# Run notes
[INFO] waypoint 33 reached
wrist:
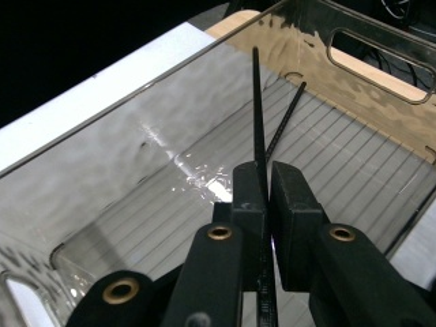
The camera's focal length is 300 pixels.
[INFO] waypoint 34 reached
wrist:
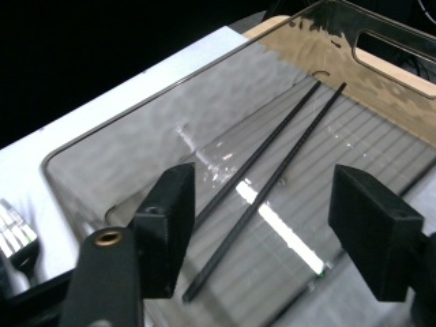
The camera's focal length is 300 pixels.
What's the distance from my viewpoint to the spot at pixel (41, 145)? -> 304 mm
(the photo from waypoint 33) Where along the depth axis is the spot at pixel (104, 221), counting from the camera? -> 213 mm
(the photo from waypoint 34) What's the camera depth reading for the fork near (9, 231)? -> 243 mm
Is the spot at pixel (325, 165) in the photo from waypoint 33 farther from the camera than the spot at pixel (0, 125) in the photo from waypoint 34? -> No
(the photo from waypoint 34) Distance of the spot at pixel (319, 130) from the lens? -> 258 mm
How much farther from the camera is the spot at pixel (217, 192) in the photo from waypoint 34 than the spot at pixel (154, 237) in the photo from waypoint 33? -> 35 mm
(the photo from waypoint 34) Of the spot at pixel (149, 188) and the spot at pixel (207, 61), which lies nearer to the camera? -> The spot at pixel (149, 188)
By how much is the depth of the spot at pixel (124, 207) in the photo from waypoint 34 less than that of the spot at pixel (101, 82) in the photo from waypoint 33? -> 55 mm
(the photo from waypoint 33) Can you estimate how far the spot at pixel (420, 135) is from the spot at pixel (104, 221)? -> 241 mm
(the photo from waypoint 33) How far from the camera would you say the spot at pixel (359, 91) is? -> 238 mm
